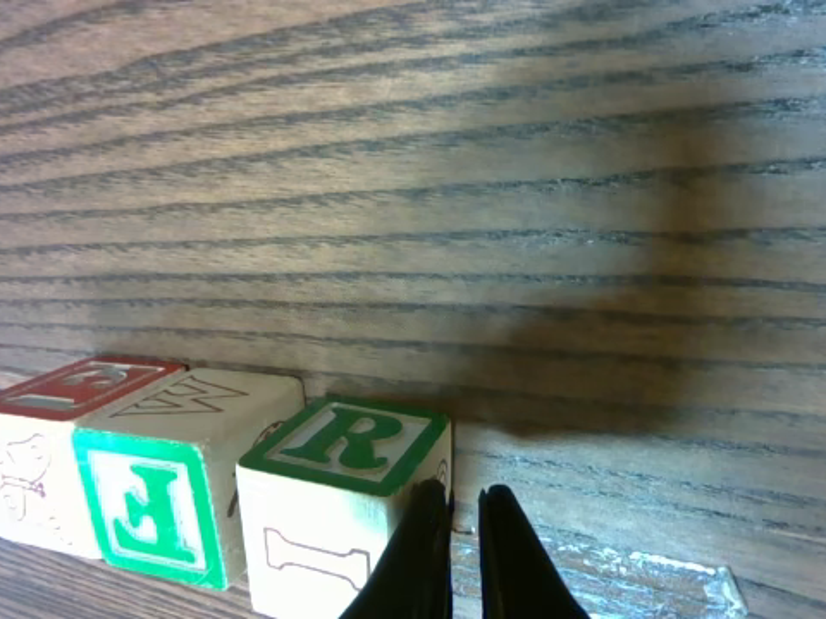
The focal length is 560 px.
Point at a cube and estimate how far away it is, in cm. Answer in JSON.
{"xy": [160, 449], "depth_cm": 9.6}
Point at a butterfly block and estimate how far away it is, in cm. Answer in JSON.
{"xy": [23, 420], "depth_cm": 10.5}
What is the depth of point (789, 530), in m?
0.100
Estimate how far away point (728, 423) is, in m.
0.098
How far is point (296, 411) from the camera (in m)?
0.120
